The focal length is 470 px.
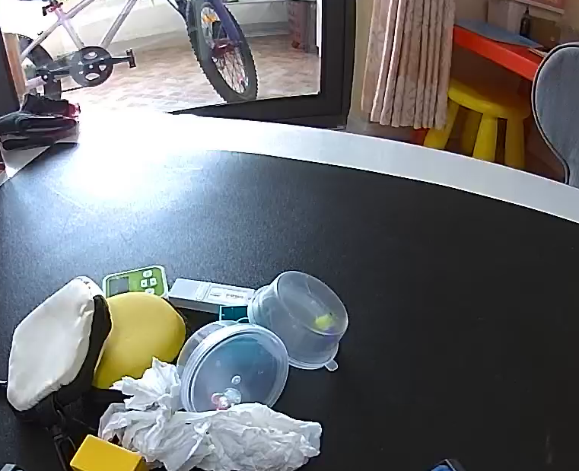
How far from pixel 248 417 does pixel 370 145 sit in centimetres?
39.2

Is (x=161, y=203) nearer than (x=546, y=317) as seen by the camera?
No

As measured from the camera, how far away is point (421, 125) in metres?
1.406

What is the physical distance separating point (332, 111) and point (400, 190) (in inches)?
49.31

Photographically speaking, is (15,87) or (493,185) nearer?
(493,185)

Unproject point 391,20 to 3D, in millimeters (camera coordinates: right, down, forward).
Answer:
(304, -629, 1237)

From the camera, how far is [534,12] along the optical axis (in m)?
1.236

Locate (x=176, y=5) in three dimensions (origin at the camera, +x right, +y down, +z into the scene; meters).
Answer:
(-0.379, -0.879, 1.572)

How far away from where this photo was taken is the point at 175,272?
340mm

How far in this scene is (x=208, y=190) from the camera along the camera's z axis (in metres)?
0.437

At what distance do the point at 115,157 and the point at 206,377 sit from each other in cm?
36.5

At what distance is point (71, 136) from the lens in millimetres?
570

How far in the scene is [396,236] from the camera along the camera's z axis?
1.264 ft

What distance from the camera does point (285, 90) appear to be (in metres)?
1.981

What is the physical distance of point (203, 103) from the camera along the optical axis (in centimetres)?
153.7

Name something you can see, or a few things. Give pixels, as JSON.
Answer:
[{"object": "clear plastic tub", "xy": [300, 318]}, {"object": "green timer", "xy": [135, 284]}]

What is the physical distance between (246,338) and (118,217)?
0.233 m

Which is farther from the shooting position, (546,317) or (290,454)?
(546,317)
